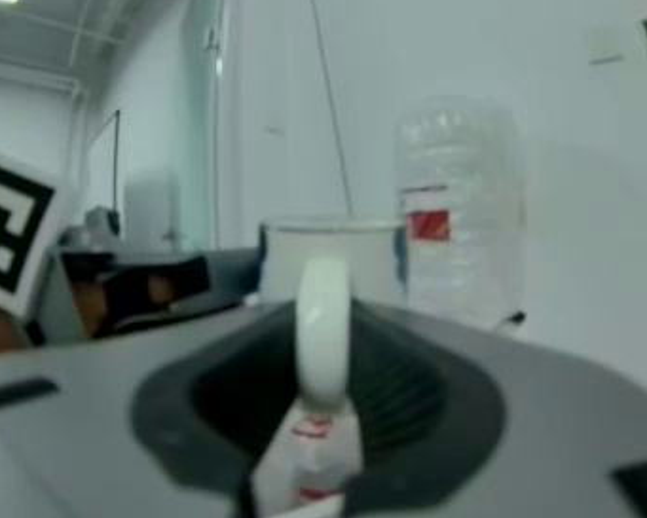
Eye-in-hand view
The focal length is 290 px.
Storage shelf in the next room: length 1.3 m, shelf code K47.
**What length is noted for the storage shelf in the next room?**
The storage shelf's noted length is 1.3 m.

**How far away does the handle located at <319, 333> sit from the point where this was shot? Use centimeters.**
10.3 centimeters

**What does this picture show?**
A close view of a white cup with its handle facing the camera, with a large clear plastic bottle and white walls behind it.

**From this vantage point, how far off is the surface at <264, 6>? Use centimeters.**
77.2 centimeters

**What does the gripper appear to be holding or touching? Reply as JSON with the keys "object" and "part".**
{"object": "white cup", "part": "handle"}

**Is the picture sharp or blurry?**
The picture is rather soft and blurry, with little fine detail.

